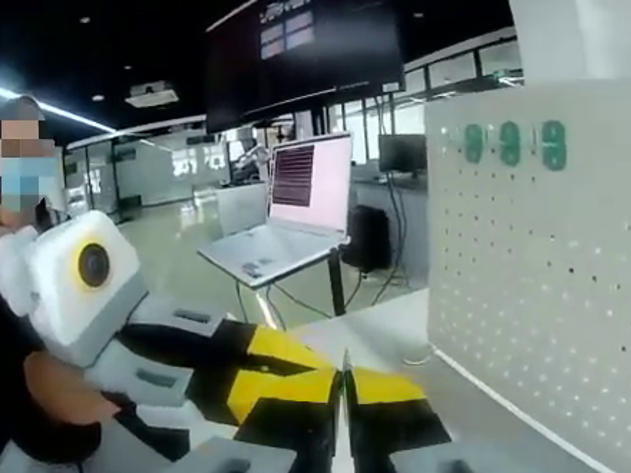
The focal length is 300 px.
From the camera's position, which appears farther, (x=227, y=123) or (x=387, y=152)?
(x=387, y=152)

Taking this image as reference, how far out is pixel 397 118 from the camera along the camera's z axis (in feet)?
15.16

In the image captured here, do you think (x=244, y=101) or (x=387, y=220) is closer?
(x=244, y=101)

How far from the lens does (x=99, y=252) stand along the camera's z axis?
0.13 meters

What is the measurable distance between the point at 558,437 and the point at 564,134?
1.071 ft

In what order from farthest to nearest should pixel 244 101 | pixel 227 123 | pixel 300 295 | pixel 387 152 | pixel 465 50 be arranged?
pixel 465 50 → pixel 387 152 → pixel 300 295 → pixel 227 123 → pixel 244 101

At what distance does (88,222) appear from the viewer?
12.6 cm

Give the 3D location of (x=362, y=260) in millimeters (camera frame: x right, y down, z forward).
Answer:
(412, 211, 2662)

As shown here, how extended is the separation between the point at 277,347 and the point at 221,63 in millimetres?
832

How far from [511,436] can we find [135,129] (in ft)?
21.25

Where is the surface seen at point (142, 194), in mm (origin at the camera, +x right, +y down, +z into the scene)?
(-3444, -803, 5286)

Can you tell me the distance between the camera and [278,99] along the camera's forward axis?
0.64 m

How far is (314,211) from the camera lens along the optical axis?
0.75m

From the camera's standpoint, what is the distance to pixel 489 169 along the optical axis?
276mm

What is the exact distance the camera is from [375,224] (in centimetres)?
253.3

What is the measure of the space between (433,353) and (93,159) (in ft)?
21.90

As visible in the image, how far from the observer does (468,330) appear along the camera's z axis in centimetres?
35.2

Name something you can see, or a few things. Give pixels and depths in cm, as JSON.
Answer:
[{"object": "laptop", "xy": [284, 212], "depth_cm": 85.2}]
